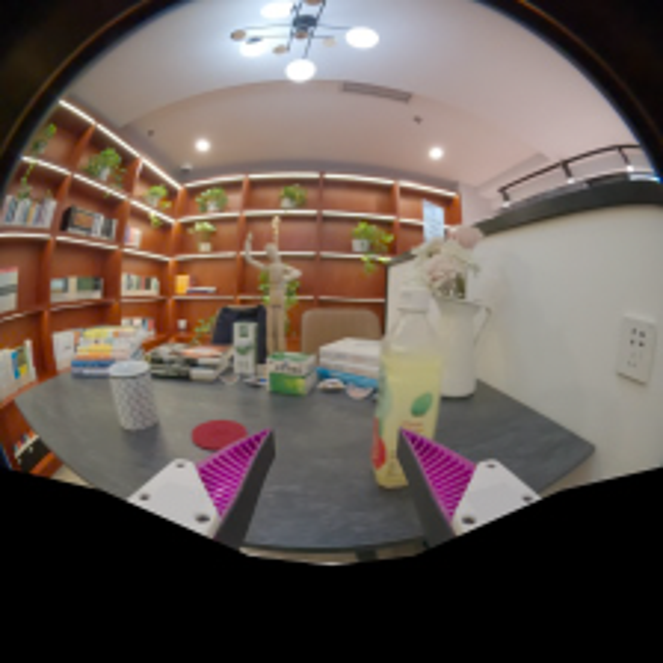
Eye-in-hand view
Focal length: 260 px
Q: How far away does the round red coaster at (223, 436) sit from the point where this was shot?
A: I'd say 32.9 cm.
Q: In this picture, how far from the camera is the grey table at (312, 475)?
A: The camera is 26.8 cm from the grey table at (312, 475).
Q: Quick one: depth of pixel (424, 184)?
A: Close to 241.7 cm.
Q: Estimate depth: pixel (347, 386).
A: Pixel (347, 386) sits about 58.5 cm away.
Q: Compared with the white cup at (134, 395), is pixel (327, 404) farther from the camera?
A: yep
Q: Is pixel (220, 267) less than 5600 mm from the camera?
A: yep
